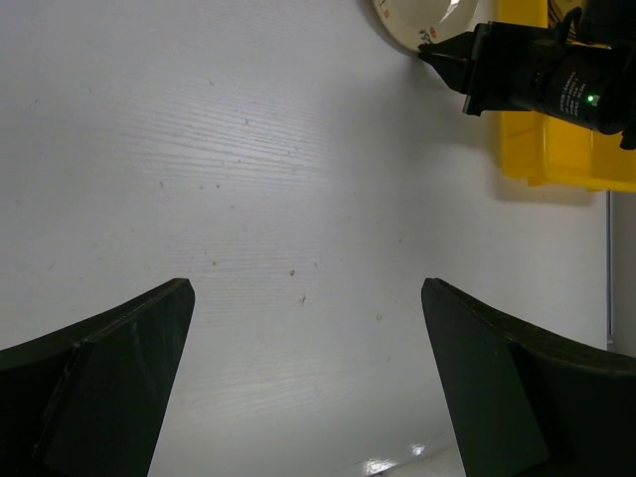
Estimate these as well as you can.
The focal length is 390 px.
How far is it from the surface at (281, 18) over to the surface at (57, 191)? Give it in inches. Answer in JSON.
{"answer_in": 9}
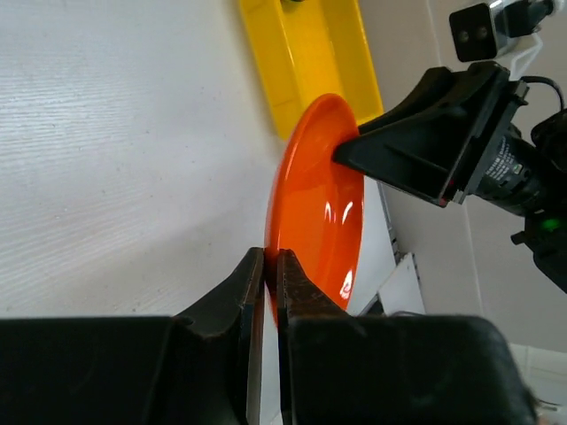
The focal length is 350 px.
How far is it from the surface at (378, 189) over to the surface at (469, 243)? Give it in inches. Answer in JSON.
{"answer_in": 9}
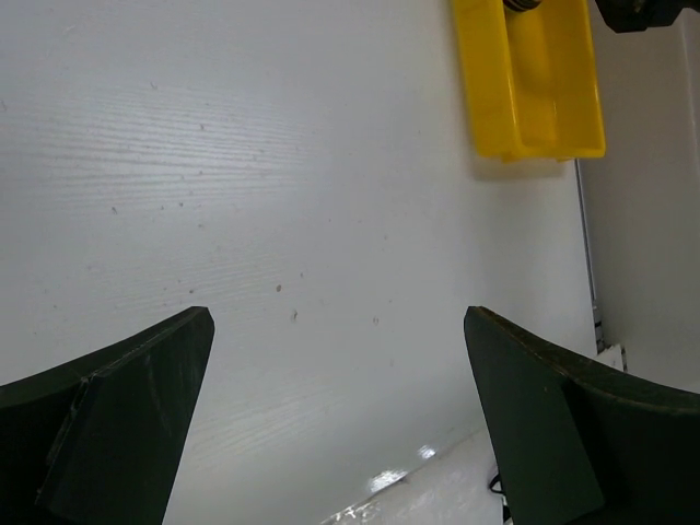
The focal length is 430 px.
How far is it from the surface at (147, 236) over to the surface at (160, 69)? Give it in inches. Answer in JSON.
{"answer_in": 5}
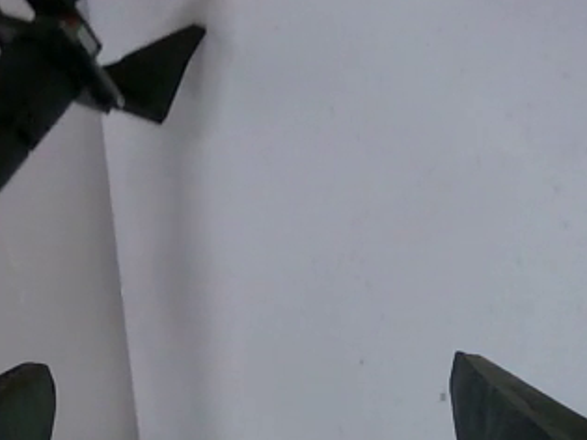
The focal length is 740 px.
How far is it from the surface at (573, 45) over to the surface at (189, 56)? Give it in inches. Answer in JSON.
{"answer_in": 13}
